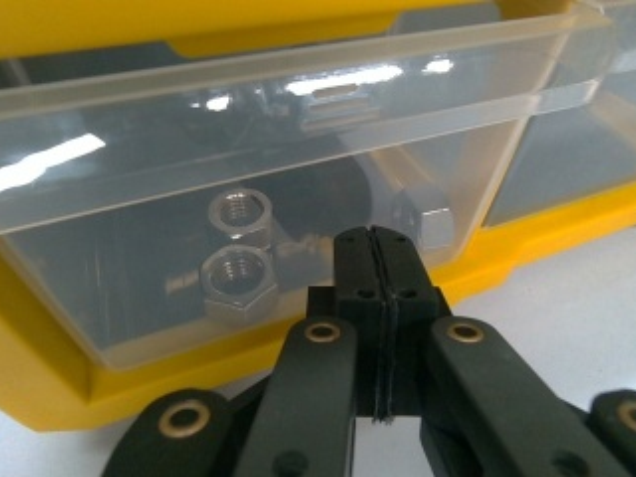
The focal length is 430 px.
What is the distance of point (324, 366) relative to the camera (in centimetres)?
6.4

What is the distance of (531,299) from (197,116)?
0.151 metres

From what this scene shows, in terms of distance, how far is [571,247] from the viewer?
17.0 centimetres

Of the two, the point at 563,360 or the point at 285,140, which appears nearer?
the point at 285,140

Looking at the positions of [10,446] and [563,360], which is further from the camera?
[563,360]

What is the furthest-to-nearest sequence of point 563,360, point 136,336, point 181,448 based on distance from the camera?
point 563,360 > point 136,336 > point 181,448

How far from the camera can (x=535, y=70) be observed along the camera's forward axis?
0.291 ft

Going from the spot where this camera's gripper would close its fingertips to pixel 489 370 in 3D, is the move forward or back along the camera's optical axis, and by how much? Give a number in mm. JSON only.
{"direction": "back", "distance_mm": 53}

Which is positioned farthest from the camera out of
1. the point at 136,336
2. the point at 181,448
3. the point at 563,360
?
the point at 563,360

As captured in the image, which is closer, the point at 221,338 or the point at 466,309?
the point at 221,338

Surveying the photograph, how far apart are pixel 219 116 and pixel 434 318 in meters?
0.049

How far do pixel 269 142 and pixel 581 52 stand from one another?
2.85 inches

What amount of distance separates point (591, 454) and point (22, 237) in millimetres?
93

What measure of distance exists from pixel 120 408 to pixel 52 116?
0.091 m

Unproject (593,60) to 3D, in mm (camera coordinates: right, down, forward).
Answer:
(60, -38, 91)

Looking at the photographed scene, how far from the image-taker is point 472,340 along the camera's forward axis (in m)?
0.067

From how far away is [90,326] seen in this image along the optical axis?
10.0 cm

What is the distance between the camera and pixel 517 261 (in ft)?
0.498

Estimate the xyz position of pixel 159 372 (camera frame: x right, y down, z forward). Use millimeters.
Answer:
(-42, 36, 115)

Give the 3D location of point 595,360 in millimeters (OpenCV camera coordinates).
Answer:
(98, 43, 149)

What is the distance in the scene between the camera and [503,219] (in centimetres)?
15.4

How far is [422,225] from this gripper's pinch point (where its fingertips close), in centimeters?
1.9

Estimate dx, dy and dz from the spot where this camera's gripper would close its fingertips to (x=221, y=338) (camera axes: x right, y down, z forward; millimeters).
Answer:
(-39, 21, 9)

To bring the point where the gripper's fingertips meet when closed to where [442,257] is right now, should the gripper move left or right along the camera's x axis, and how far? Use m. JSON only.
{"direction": "right", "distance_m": 0.029}

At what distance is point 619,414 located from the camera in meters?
0.055

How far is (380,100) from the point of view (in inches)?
3.06

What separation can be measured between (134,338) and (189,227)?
1.77 inches
